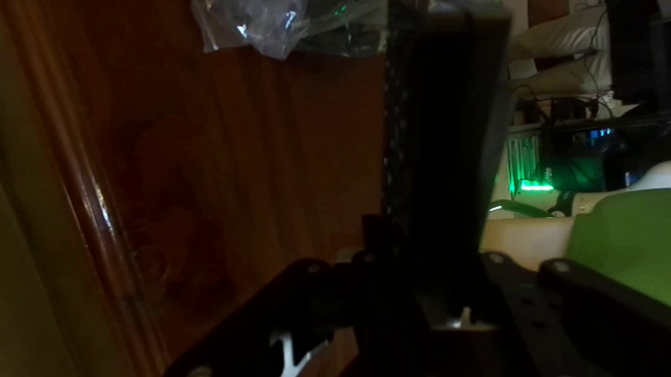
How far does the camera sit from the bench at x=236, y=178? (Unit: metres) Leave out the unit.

0.206

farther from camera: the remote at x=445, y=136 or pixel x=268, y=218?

pixel x=268, y=218

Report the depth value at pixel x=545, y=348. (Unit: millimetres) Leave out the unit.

77

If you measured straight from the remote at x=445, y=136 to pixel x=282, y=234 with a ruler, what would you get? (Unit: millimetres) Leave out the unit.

144

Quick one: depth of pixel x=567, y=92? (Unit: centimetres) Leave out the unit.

151.4

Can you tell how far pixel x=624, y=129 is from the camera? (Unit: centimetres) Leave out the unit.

106.0

